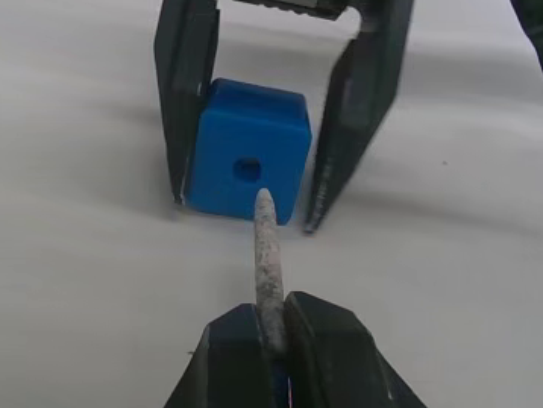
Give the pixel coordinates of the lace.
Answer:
[264,266]

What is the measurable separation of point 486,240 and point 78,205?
11.6 cm

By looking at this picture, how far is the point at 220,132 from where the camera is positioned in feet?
0.508

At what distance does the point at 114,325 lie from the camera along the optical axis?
0.124 metres

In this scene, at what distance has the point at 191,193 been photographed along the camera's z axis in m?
0.163

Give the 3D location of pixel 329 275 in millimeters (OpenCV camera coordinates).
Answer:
(14, 18, 151)

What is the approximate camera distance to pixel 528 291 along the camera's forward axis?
15.6cm

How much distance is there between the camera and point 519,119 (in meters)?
0.262

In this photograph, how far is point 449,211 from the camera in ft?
0.611

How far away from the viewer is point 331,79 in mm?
173

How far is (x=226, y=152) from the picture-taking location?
0.157 meters

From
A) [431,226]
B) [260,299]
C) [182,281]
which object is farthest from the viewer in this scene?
[431,226]

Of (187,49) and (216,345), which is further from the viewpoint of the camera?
(187,49)

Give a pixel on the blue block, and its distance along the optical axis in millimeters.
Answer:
[249, 169], 163 millimeters

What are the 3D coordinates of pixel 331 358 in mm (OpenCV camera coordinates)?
(7, 19, 74)

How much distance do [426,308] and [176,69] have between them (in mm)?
87

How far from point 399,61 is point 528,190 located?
74 millimetres

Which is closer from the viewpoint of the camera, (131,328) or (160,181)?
(131,328)
